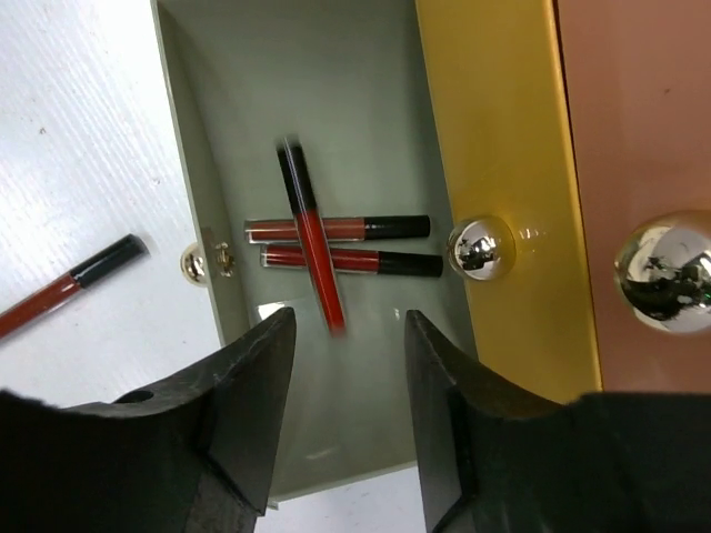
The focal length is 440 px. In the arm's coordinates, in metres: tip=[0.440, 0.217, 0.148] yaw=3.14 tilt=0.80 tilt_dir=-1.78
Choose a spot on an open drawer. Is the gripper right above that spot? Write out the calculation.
Open drawer: at (367, 101)
Spot straight below the gripper: (321, 283)
Gap right in the picture ≈ 0.024 m
Gap up in the picture ≈ 0.095 m
Picture right, in the arm's axes = (cos(yaw), sin(yaw)) = (cos(3.14), sin(3.14)) = (-1.000, 0.002)
Picture up, in the arm's axes = (-sin(yaw), cos(yaw)) = (-0.002, -1.000)
Move = gap right × picture right + gap up × picture up = 0.024 × (-1.000, 0.002) + 0.095 × (-0.002, -1.000) = (-0.024, -0.095) m
Goal = tip + move = (0.440, 0.217) + (-0.024, -0.095) = (0.416, 0.122) m
Distance to move = √((-0.024)² + (-0.095)²) = 0.098 m
Lined up (within 0.02 m)? 0.098 ≥ 0.02, so no
